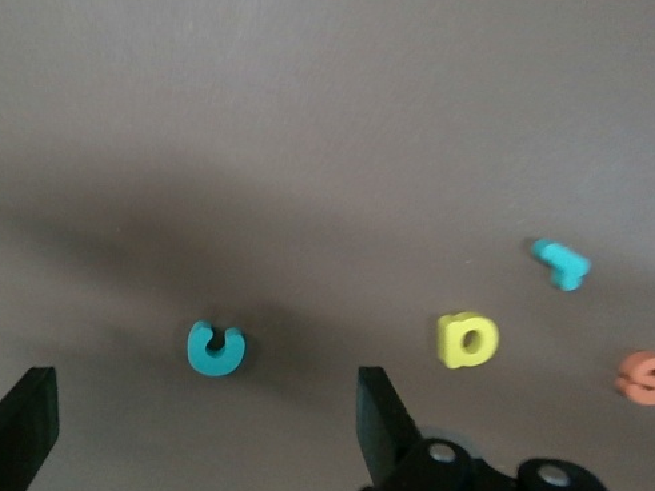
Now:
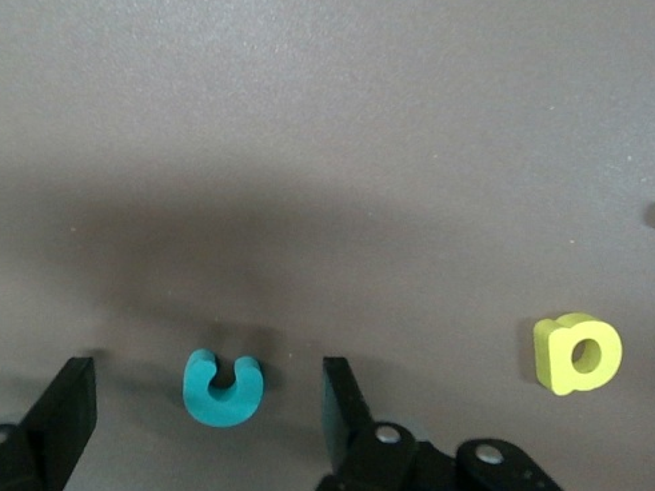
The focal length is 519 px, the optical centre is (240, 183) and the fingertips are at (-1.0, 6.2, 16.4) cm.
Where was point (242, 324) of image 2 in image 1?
[233, 303]
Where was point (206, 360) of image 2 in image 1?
[206, 328]
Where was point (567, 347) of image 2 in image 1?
[459, 335]
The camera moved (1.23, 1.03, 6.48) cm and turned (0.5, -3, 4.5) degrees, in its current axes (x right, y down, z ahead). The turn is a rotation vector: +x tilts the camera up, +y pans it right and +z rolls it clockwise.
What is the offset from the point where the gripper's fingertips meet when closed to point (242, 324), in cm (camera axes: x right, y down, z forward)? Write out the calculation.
Same point in image 1: (233, 303)
Lens distortion: small
With the camera's turn undone = (233, 303) rotated by (-0.5, 3, -4.5) degrees = (270, 307)
Parallax in x = 270 − 242 = 28 px
Pixels from centre = 270 − 240 = 30 px
Depth = (focal length × move right − pixels from centre × move ahead) / parallax = (519 × 1.23 − 30 × 6.48) / 28 = (638.37 − 194.4) / 28 = 443.97 / 28 = 15.9 cm
Right of the camera = (x − centre x) × depth / focal length = (242 − 240) × 15.9 / 519 = 0.1 cm
Down from the camera = (y − centre y) × depth / focal length = (324 − 183) × 15.9 / 519 = 4.3 cm
Offset = (right, down, depth) − fingertips = (0.1, 4.3, 15.9) − (-1.0, 6.2, 16.4) = (1.1, -1.9, -0.5) cm
Between the fingers? no
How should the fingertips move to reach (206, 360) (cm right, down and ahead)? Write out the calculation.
Same point in image 1: (206, 328)
Lens distortion: small
With the camera's turn undone = (206, 328) rotated by (-0.5, 3, -4.5) degrees = (245, 334)
Parallax in x = 245 − 206 = 39 px
Pixels from centre = 245 − 240 = 5 px
Depth = (focal length × move right − pixels from centre × move ahead) / parallax = (519 × 1.23 − 5 × 6.48) / 39 = (638.37 − 32.4) / 39 = 605.97 / 39 = 15.5 cm
Right of the camera = (x − centre x) × depth / focal length = (206 − 240) × 15.5 / 519 = -1.0 cm
Down from the camera = (y − centre y) × depth / focal length = (360 − 183) × 15.5 / 519 = 5.3 cm
Offset = (right, down, depth) − fingertips = (-1.0, 5.3, 15.5) − (-1.0, 6.2, 16.4) = (0.0, -0.9, -0.9) cm
Between the fingers? yes
